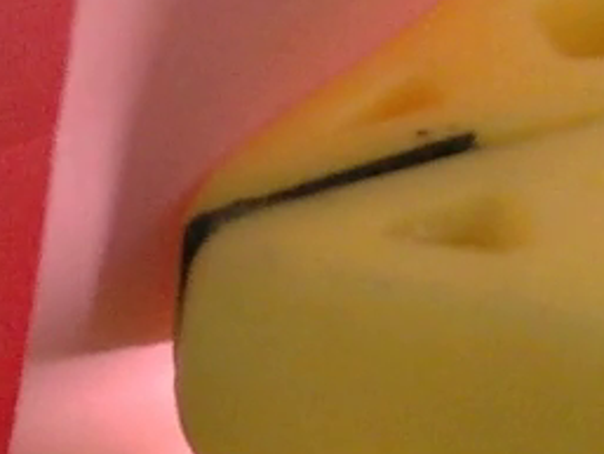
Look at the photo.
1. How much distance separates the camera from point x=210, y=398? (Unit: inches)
roughly 2.0 in
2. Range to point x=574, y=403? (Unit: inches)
roughly 1.5 in
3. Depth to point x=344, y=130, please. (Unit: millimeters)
roughly 55 mm
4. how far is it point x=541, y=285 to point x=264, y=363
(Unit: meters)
roughly 0.015 m
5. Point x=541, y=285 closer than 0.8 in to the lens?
no
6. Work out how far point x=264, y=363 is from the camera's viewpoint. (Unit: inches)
roughly 1.9 in
